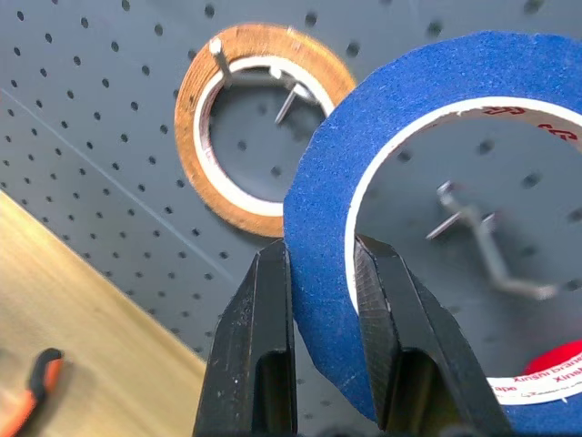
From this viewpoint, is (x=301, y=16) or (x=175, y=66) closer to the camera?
(x=301, y=16)

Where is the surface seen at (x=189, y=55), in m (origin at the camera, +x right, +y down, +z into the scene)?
(-0.051, -0.085, 0.188)

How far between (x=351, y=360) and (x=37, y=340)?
0.258 metres

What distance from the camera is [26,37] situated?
0.741 ft

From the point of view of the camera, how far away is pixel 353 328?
0.283 ft

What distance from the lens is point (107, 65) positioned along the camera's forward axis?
21.1 centimetres

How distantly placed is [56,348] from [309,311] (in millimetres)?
245

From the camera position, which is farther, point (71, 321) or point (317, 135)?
point (71, 321)

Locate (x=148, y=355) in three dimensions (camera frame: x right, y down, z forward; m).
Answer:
(-0.106, 0.106, 0.275)

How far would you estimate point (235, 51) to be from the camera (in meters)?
0.171

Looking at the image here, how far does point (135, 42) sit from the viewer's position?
7.79 inches

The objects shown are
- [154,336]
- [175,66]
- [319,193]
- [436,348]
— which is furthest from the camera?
[154,336]

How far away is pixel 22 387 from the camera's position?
0.757ft

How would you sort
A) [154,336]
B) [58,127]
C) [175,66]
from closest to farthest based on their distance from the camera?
[175,66], [58,127], [154,336]

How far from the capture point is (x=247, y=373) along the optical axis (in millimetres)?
59

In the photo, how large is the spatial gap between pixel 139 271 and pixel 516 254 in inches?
9.64

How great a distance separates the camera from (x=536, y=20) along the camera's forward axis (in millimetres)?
137

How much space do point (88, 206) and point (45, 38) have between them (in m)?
0.112

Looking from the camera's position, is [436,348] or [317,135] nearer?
[436,348]

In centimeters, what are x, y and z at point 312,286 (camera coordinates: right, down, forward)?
(0.6, 1.7, 8.9)

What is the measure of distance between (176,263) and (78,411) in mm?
115

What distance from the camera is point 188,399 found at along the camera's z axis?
0.267 metres

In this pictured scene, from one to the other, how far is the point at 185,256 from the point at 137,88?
112 mm
